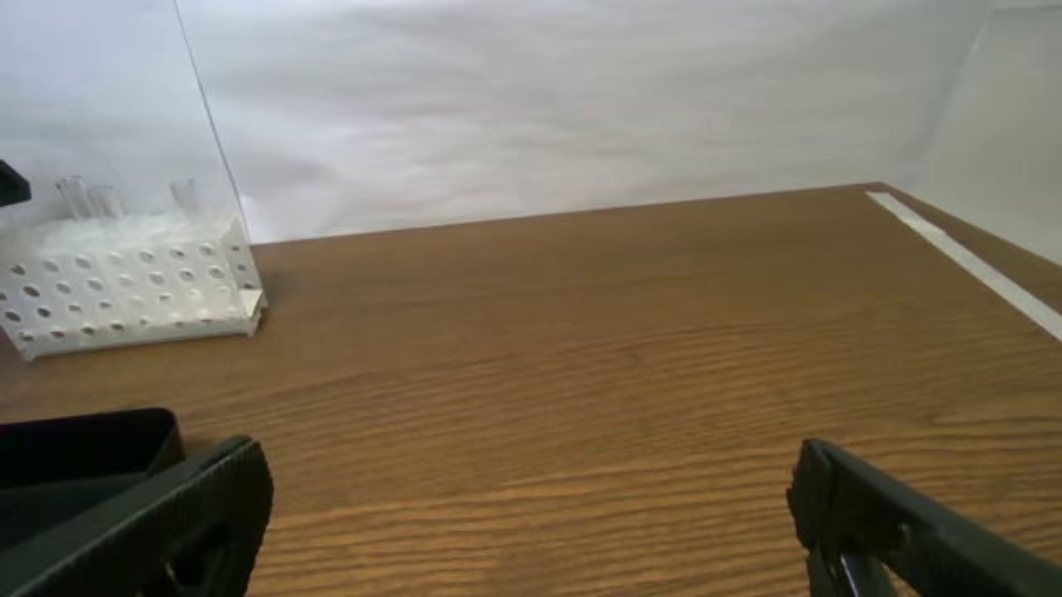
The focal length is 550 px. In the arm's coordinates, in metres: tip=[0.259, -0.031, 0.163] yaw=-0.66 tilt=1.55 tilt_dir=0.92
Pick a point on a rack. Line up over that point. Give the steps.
Rack: at (136, 284)
Where the gripper would land: below the picture
Error right in the picture ≈ -0.315 m
Error up in the picture ≈ 0.291 m
Picture right, in the arm's axes = (cos(yaw), sin(yaw)) = (cos(-0.66), sin(-0.66)) = (0.790, -0.613)
Picture up, in the arm's axes = (-sin(yaw), cos(yaw)) = (0.613, 0.790)
Move = error right * picture right + error up * picture up = -0.315 * (0.790, -0.613) + 0.291 * (0.613, 0.790) = (-0.070, 0.423) m
Goal = tip + move = (0.259, -0.031) + (-0.070, 0.423) = (0.189, 0.392) m
Length of the move = sqrt((-0.070)^2 + 0.423^2) = 0.429 m
Lined up before the move (within 0.02 m)? 0.429 >= 0.02, so no
